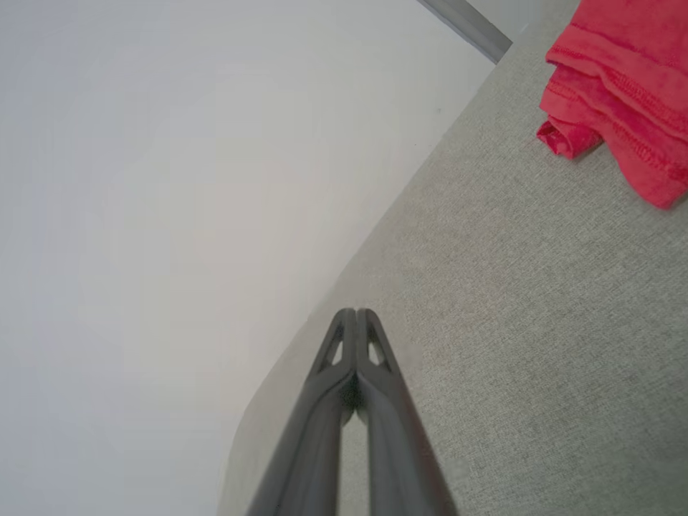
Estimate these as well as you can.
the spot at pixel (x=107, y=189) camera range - 0.538 m
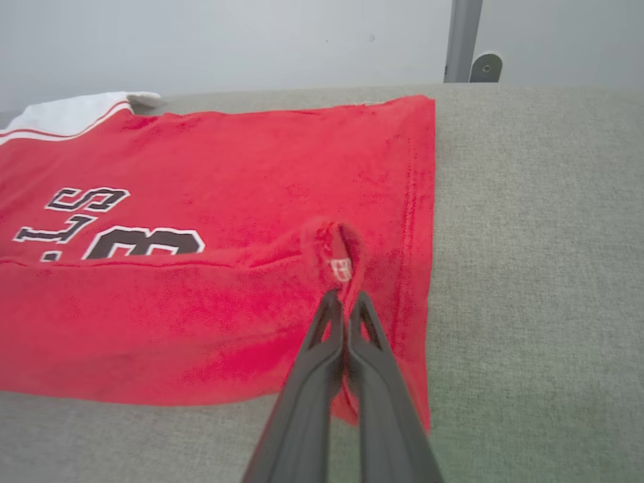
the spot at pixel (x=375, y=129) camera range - 0.256 m
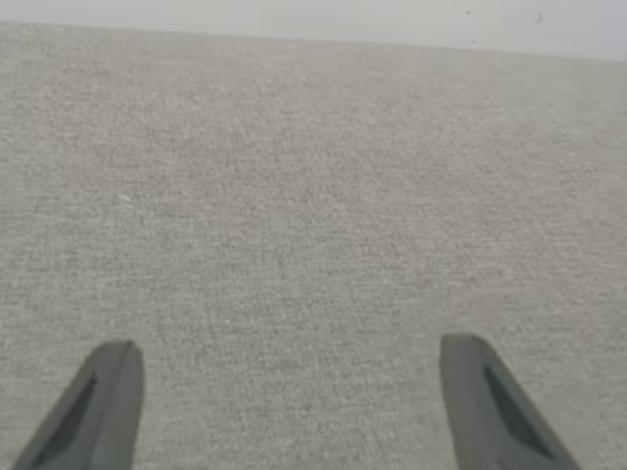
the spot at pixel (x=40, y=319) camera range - 0.180 m
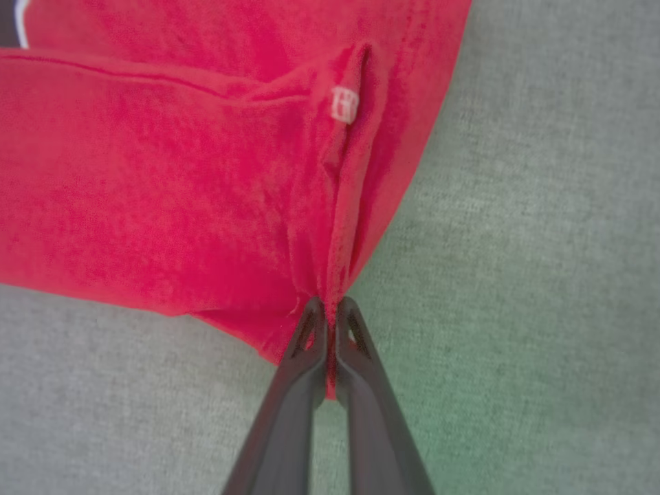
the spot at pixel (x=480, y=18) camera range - 0.113 m
